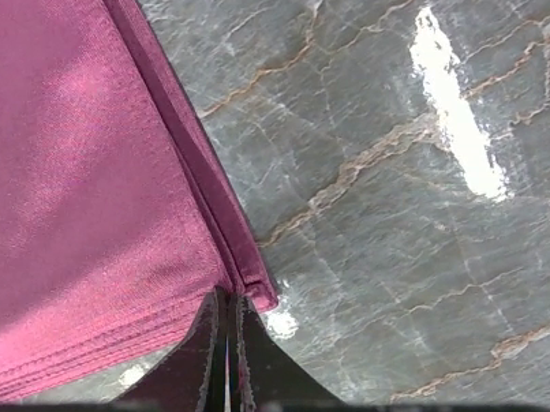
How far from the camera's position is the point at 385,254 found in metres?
0.15

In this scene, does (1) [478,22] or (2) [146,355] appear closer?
(1) [478,22]

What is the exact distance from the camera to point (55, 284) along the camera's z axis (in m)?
0.16

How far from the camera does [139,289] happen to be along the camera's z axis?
0.16 m

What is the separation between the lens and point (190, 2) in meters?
0.14

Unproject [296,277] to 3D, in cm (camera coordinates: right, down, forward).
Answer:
(0.6, 2.1, 15.9)

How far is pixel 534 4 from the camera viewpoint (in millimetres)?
128

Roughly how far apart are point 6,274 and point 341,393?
114 mm

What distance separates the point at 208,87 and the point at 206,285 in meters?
0.06

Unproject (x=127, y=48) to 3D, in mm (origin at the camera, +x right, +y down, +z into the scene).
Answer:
(-38, -41, 138)

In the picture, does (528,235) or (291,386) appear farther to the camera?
(528,235)

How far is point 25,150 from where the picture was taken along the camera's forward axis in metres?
0.15

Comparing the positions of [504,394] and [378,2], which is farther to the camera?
[504,394]

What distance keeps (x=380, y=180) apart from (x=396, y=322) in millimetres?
45

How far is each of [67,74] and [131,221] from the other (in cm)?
4.3

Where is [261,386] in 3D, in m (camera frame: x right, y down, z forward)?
(-0.002, 0.029, 0.083)

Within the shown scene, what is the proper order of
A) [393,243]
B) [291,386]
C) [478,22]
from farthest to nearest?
[393,243] → [478,22] → [291,386]

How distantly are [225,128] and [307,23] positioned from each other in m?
0.03

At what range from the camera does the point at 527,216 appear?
0.14 m

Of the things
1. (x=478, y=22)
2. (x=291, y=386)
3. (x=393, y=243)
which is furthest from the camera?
(x=393, y=243)

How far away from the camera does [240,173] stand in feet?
0.49

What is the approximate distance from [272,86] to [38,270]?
90 millimetres

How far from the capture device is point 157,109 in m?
0.14
